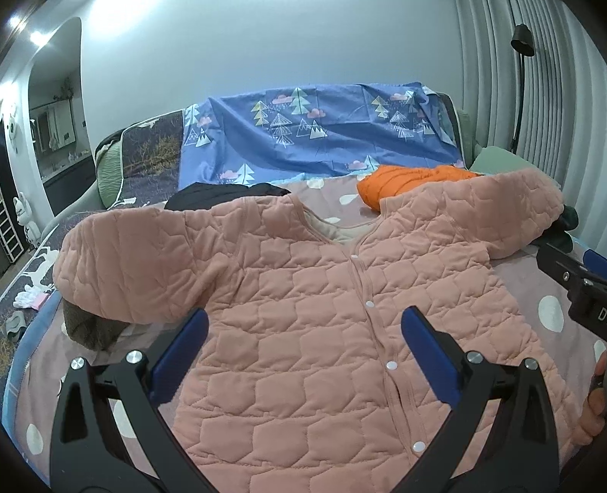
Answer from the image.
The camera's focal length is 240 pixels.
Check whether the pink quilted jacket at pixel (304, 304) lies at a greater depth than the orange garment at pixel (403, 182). nope
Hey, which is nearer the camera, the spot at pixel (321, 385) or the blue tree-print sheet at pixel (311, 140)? the spot at pixel (321, 385)
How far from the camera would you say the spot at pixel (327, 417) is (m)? approx. 0.17 metres
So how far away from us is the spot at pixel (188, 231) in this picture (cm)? approx. 31 centimetres
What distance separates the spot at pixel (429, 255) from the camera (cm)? approx. 33 centimetres
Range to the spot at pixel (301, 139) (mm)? approx. 1008 millimetres
